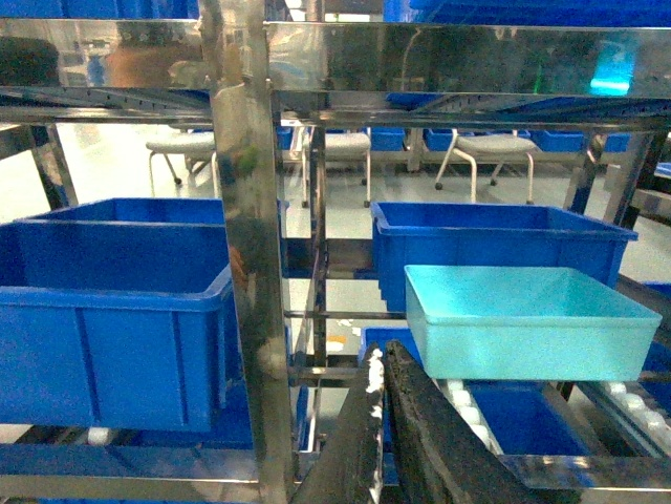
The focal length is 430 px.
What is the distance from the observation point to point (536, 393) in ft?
3.178

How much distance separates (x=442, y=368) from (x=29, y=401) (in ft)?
1.650

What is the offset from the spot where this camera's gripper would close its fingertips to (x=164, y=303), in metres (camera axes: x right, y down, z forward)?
(-0.184, 0.018, 0.318)

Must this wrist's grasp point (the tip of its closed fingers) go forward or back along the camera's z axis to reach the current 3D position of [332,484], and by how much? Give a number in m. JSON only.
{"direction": "back", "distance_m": 0.039}

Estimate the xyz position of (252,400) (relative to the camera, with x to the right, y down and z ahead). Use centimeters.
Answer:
(-7.9, 12.0, 37.1)

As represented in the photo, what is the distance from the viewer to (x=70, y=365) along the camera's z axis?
1.490 feet

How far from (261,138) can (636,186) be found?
1.030 meters

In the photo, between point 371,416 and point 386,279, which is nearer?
point 371,416

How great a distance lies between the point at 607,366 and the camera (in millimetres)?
591

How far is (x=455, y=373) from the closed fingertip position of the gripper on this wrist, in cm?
54.0

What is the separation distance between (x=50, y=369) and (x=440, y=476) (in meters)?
0.517

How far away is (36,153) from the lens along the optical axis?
101.8 centimetres

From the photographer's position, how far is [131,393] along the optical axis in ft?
1.529

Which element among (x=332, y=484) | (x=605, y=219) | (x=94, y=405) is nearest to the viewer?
(x=332, y=484)

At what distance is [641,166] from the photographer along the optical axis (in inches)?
37.93

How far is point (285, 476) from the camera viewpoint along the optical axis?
42.3 centimetres

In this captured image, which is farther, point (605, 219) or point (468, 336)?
point (605, 219)

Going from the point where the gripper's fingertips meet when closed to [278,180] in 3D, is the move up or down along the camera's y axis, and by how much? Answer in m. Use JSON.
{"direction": "up", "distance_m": 0.080}

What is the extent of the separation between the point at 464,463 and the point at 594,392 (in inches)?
26.81

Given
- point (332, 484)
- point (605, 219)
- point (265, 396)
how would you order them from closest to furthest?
point (332, 484)
point (265, 396)
point (605, 219)

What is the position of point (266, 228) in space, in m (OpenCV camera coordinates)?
(-0.053, -0.024, 0.299)

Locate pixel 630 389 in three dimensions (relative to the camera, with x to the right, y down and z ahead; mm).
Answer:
(405, 179, 597)

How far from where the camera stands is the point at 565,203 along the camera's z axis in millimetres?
1093

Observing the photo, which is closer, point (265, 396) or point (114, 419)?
point (265, 396)

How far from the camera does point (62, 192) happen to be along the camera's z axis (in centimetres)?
104.4

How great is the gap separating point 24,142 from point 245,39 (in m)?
0.986

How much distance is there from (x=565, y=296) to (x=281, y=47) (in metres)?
0.738
